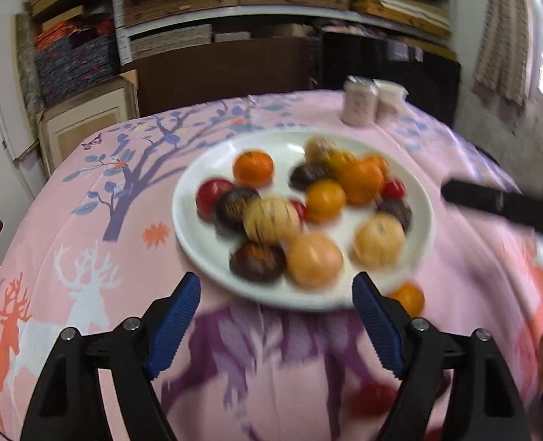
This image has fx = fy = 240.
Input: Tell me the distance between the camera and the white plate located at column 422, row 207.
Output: ~8.1 inches
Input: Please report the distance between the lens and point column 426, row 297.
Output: ~6.6 inches
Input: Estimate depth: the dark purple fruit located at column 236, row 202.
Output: ~7.7 inches
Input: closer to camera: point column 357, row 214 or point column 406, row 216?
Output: Point column 406, row 216
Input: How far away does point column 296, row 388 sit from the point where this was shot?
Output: ~5.1 inches
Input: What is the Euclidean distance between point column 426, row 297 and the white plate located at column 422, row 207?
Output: ~3.5 inches
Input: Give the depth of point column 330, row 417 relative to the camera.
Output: ~4.4 inches
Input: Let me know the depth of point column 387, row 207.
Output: ~8.0 inches
